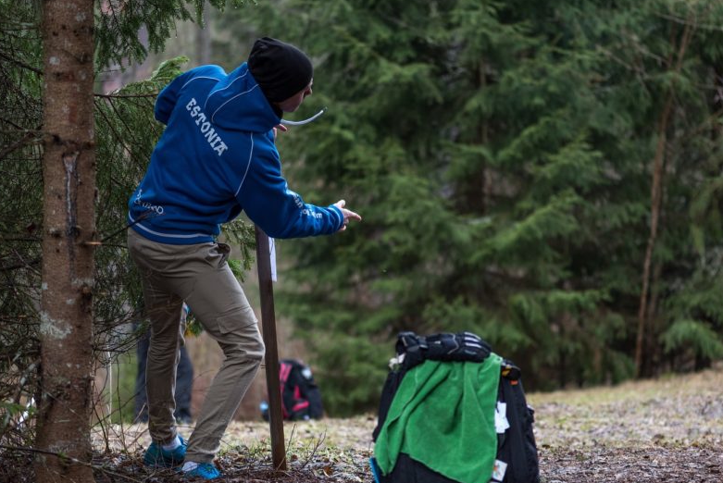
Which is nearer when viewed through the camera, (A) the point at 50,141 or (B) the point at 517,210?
(A) the point at 50,141

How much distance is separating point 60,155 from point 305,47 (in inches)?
431

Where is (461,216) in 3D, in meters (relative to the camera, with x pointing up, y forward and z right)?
(0.35, 13.56, 1.41)

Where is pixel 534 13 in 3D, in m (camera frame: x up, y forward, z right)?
(3.34, 14.12, 2.54)

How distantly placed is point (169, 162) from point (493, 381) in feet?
6.01

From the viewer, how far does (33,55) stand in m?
5.36

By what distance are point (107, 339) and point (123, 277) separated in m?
0.36

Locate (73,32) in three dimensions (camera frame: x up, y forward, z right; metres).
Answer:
(0.87, 4.03, -1.20)

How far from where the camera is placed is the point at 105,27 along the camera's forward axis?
5602 millimetres

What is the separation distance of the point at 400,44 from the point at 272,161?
32.4ft

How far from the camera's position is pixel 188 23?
24939 millimetres

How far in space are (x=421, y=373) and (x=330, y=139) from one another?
32.3 feet

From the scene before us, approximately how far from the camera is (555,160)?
13.3 metres

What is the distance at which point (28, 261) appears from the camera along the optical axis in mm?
4699

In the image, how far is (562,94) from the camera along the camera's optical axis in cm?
1365

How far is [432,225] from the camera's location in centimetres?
1325

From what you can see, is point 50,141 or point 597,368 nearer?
point 50,141

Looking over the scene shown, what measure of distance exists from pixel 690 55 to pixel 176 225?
11.9 m

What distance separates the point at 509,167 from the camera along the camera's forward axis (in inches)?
549

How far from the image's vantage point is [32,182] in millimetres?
5121

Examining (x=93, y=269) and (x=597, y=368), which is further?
(x=597, y=368)
